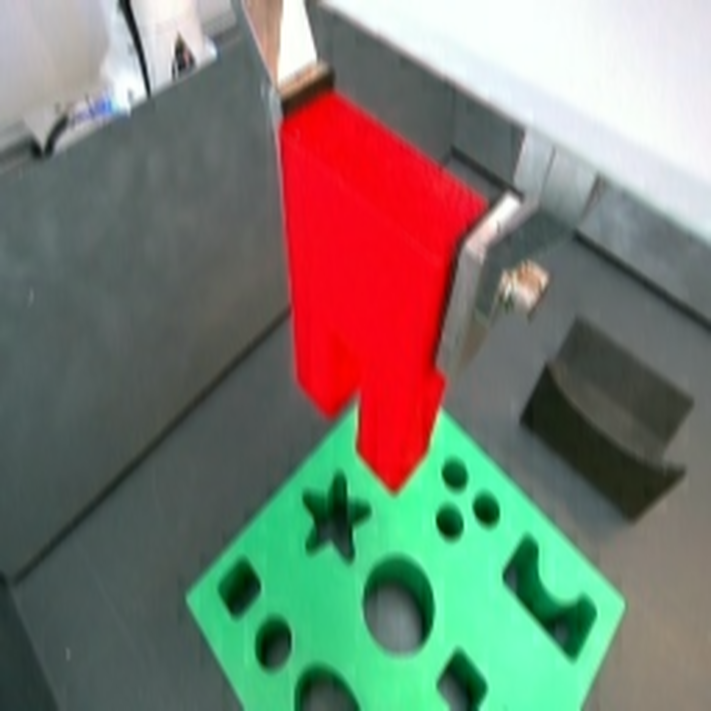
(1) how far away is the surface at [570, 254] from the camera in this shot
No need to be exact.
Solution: Maybe 22 inches.
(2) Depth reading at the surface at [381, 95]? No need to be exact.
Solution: Close to 21 inches.
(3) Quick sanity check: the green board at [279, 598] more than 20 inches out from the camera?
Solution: Nope
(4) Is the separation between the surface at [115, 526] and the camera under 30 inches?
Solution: Yep
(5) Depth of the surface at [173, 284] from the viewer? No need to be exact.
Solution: Estimated at 17 inches.
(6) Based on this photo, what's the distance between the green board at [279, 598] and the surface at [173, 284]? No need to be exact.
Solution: Approximately 10 inches.
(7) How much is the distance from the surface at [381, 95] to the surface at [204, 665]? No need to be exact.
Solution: Estimated: 19 inches.
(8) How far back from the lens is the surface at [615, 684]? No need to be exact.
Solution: Roughly 13 inches.
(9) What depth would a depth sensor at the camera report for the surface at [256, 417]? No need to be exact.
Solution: It's 17 inches away.
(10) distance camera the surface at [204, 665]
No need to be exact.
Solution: It's roughly 13 inches from the lens.
